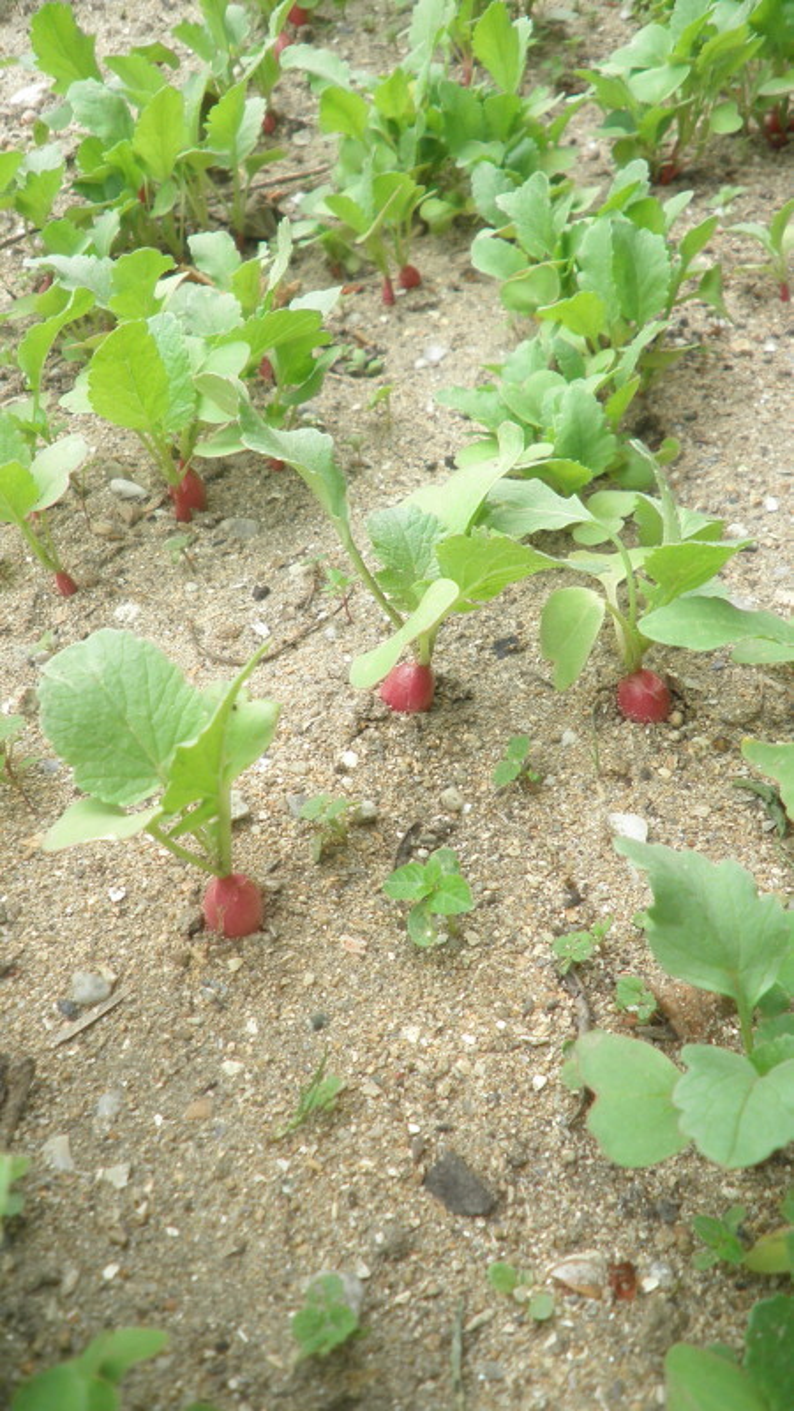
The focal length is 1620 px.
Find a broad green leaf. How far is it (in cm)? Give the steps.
Position in the image: (117, 713)
Edges: (90, 635), (145, 798)
Size in the image = √((145 − 90)² + (798 − 635)²) = 172 px
Actual size ≈ 5.6 cm
Distance from the camera = focal length × actual size ÷ size in the image = 1620 × 5.6 ÷ 172 = 52.7 cm
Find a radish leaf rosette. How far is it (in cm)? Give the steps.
Position in the image: (156, 759)
Edges: (78, 642), (258, 928)
Size in the image = √((258 − 78)² + (928 − 642)²) = 338 px
Actual size ≈ 11.0 cm
Distance from the camera = focal length × actual size ÷ size in the image = 1620 × 11.0 ÷ 338 = 52.7 cm
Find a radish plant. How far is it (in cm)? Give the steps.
Position in the image: (411, 552)
Edges: (246, 401), (454, 612)
Size in the image = √((454 − 246)² + (612 − 401)²) = 296 px
Actual size ≈ 10.9 cm
Distance from the camera = focal length × actual size ÷ size in the image = 1620 × 10.9 ÷ 296 = 59.7 cm
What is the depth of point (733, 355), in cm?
78.8
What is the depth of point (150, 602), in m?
0.704
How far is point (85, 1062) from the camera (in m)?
0.539
